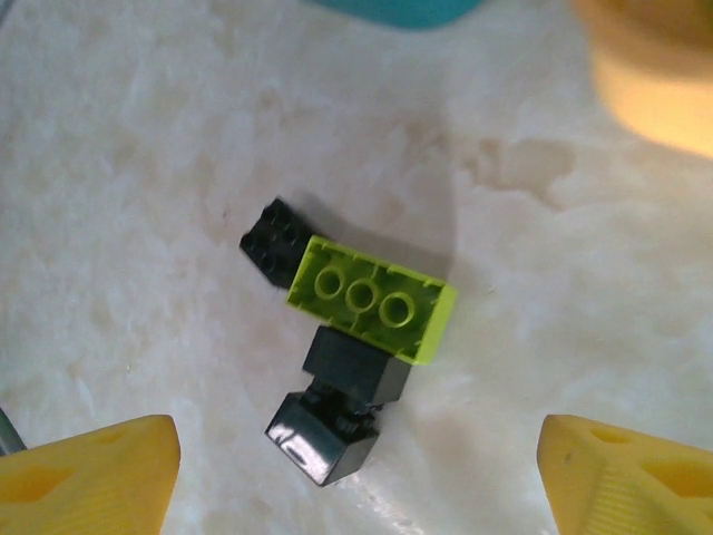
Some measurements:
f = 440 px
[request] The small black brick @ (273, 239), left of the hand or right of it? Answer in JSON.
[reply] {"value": "left"}
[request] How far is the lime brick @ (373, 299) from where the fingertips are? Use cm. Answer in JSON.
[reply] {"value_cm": 8.3}
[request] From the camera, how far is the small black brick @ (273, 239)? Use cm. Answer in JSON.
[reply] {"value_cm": 20.0}
